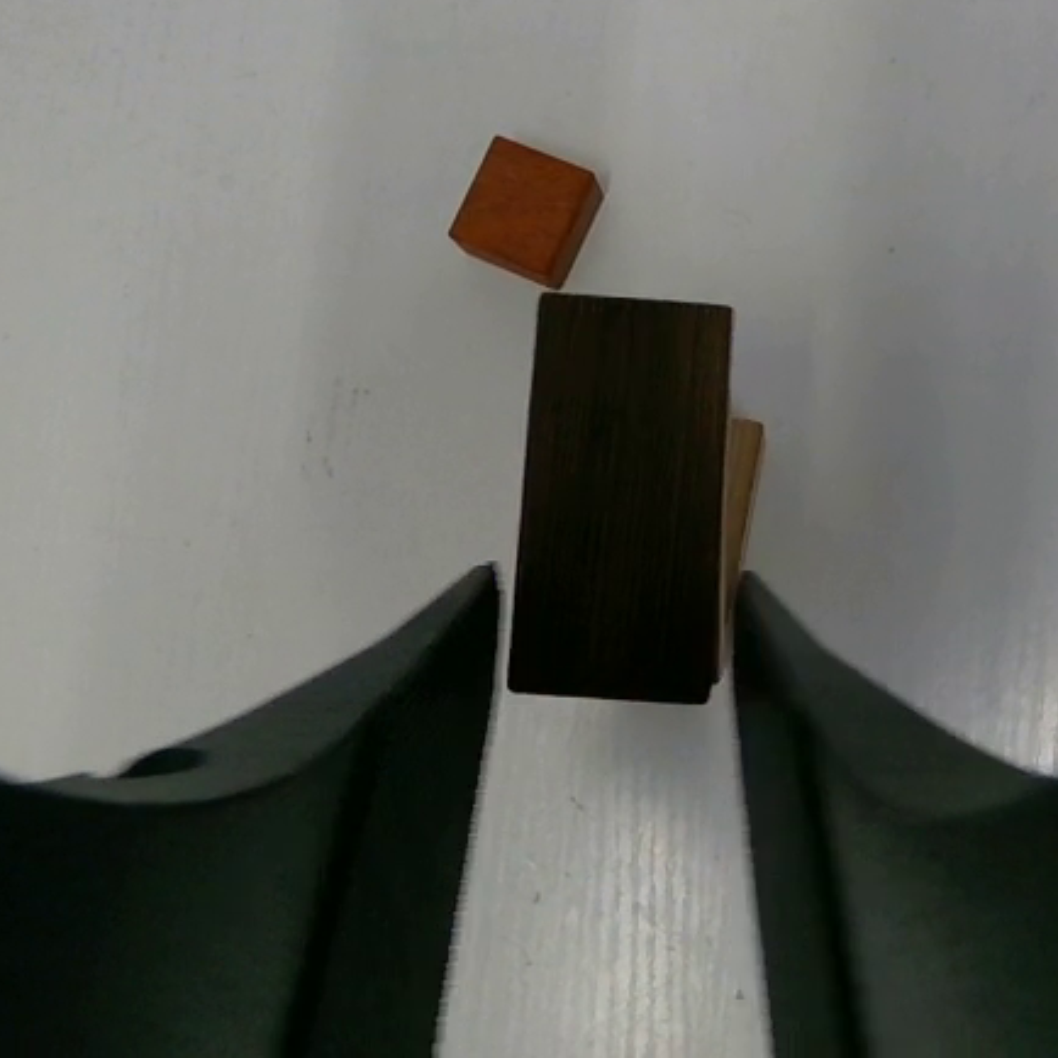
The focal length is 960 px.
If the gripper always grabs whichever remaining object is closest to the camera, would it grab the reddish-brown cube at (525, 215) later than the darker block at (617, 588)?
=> yes
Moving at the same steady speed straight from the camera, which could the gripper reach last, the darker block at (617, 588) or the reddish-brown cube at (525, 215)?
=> the reddish-brown cube
